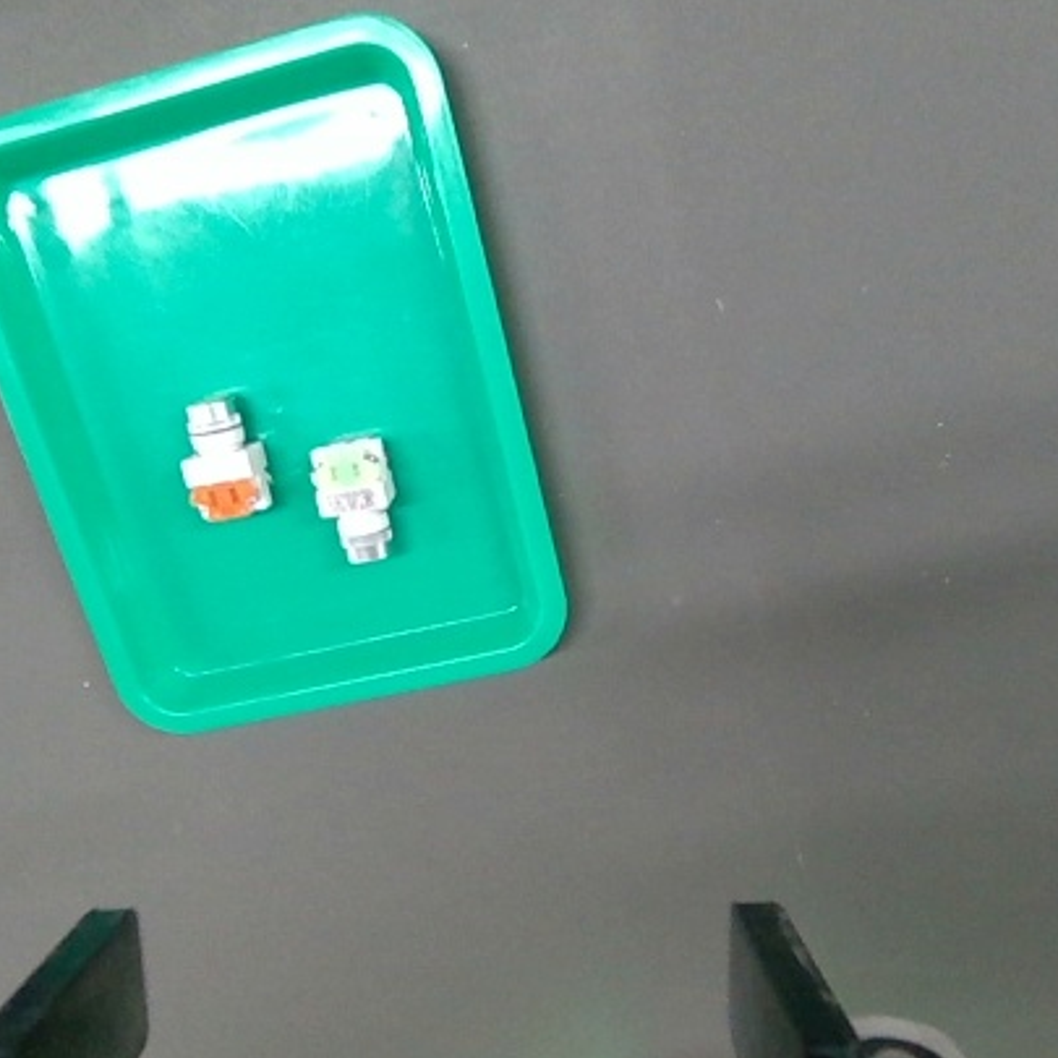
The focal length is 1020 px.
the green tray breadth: 26.4 centimetres
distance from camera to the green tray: 52.0 centimetres
